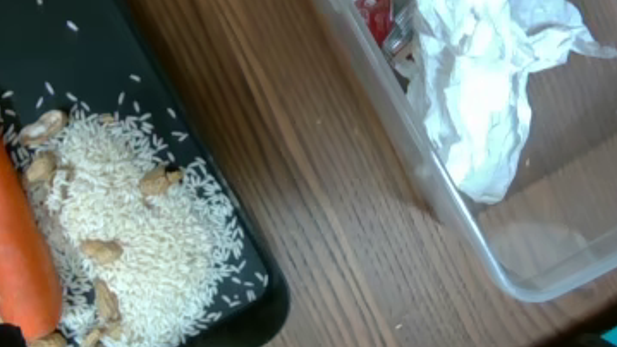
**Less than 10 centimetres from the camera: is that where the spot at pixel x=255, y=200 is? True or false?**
False.

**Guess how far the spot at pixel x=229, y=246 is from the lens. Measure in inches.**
Roughly 12.3 inches.

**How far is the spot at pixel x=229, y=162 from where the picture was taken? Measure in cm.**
Roughly 31.2 centimetres.

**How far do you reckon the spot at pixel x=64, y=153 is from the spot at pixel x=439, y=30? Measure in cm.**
Roughly 20.2 centimetres.

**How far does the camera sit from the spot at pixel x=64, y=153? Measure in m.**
Roughly 0.296 metres.

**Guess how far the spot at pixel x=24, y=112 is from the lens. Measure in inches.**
Roughly 11.6 inches.

